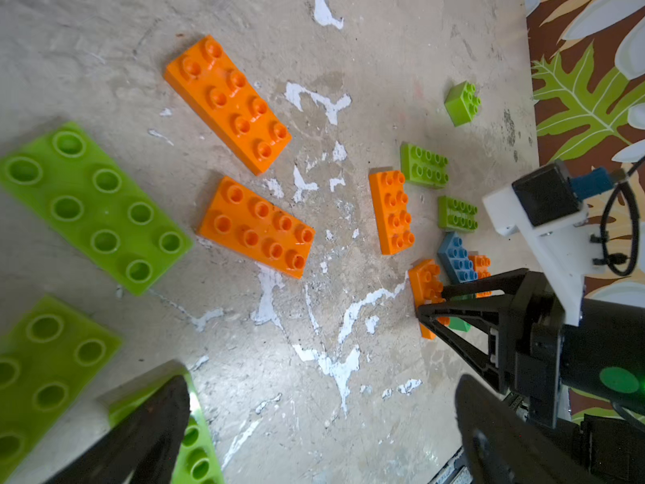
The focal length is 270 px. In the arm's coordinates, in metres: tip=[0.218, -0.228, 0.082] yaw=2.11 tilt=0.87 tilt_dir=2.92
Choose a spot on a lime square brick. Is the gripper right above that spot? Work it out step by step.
Lime square brick: pixel (423, 165)
Where the gripper would land: (242, 347)
Offset right in the image ≈ 0.170 m
Offset up in the image ≈ 0.134 m
Image right, in the arm's axes = (cos(yaw), sin(yaw)) = (cos(2.11), sin(2.11)) = (-0.513, 0.858)
Image up, in the arm's axes = (-sin(yaw), cos(yaw)) = (-0.858, -0.513)
Move = offset right * image right + offset up * image up = 0.170 * (-0.513, 0.858) + 0.134 * (-0.858, -0.513) = (-0.202, 0.077) m
Goal = tip + move = (0.218, -0.228) + (-0.202, 0.077) = (0.016, -0.151) m
Length of the move = sqrt((-0.202)^2 + 0.077^2) = 0.216 m
Lined up (within 0.02 m)? 0.216 >= 0.02, so no
